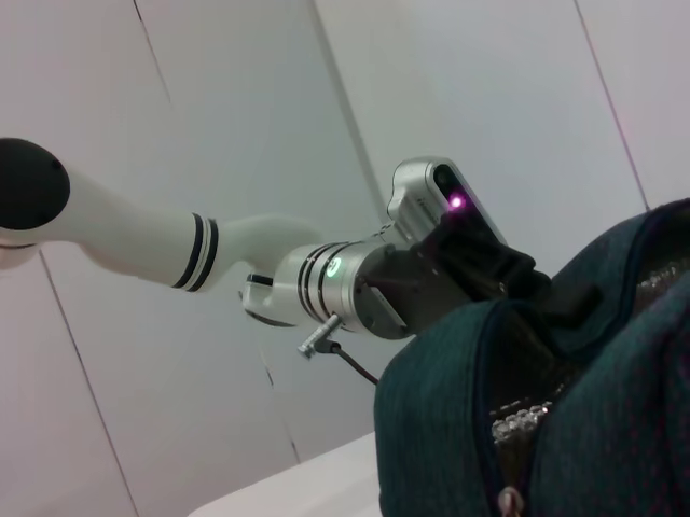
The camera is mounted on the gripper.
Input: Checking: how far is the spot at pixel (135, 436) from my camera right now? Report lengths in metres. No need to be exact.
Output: 1.4 m
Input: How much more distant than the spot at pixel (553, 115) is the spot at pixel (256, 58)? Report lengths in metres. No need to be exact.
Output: 0.7 m
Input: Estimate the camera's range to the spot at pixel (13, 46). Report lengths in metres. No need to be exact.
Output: 1.4 m
